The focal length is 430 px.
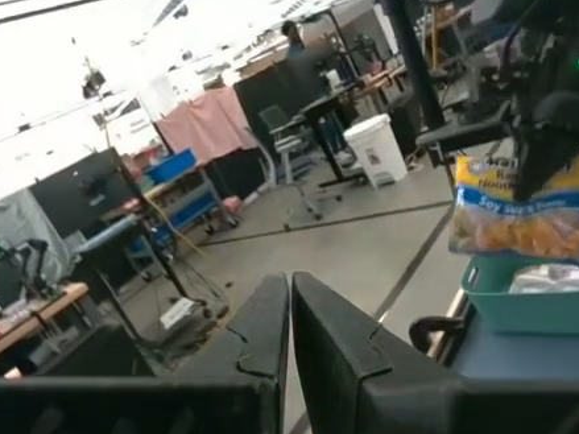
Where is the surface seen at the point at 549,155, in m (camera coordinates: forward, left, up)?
(0.436, -0.250, 0.060)

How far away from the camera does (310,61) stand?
423.4 centimetres

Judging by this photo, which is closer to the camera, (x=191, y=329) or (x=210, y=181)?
(x=191, y=329)

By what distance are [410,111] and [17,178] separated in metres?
4.06

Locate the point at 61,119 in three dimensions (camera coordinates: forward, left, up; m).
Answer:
(4.600, 2.588, 1.108)

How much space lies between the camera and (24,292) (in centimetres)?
261.8

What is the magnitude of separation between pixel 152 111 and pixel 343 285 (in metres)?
3.48

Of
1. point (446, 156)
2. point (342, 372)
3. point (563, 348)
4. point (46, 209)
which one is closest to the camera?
point (342, 372)

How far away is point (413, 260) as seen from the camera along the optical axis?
2621 millimetres

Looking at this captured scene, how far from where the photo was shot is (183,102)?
16.691ft

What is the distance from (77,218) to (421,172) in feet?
9.34

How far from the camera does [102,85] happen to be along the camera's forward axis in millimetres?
4739

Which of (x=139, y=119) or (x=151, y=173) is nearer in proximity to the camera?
(x=151, y=173)

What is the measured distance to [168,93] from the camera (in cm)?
502.7

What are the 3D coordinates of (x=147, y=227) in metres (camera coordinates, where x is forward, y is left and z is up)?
(3.148, 1.081, -0.079)

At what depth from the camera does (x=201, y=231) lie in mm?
5446

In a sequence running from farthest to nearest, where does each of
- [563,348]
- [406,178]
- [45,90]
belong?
[45,90] → [406,178] → [563,348]

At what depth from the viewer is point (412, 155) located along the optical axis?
13.447ft

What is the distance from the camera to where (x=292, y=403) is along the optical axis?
199.9 cm

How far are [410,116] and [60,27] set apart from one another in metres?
3.54

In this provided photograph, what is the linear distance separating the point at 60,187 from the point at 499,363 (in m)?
2.88

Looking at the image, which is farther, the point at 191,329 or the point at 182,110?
the point at 182,110

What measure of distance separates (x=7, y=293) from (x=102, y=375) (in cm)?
126.3
